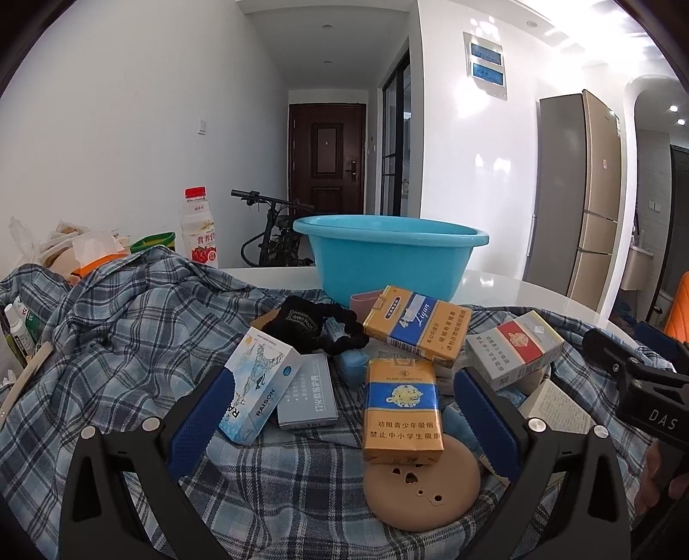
**Question:** Say the depth of point 551,352.
1: 0.18 meters 2: 0.12 meters
**Answer:** 1

**Question:** How far is point 383,269 to point 551,352?
1: 0.21 meters 2: 0.34 meters 3: 0.13 meters
**Answer:** 1

**Question:** How far from the camera would you say point 383,269 is?
1: 0.31 meters 2: 0.16 meters
**Answer:** 1

**Question:** depth check: point 529,142 vs point 396,262, which is farther
1: point 529,142 2: point 396,262
**Answer:** 1

**Question:** How far away does point 480,180 sit from the point where this was shot?
1: 1.48 meters 2: 10.15 meters 3: 2.81 meters 4: 5.33 meters
**Answer:** 1

**Question:** Find out if point 390,92 is farther than 4.8 meters from the camera
1: Yes 2: No
**Answer:** 2

**Question:** Depth of point 345,194 from the viewer?
1: 5.94 meters 2: 4.07 meters
**Answer:** 2

